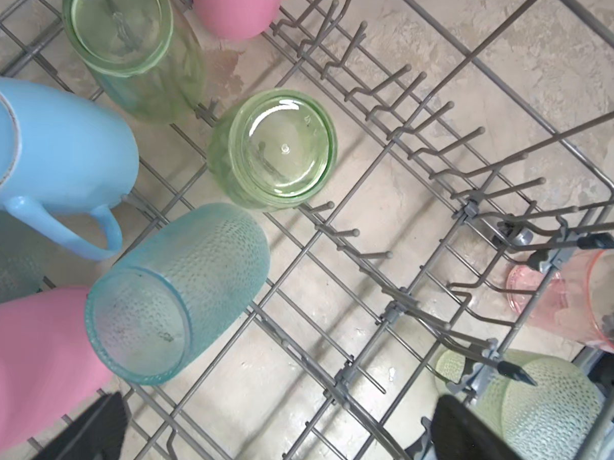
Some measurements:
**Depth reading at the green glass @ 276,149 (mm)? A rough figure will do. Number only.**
193

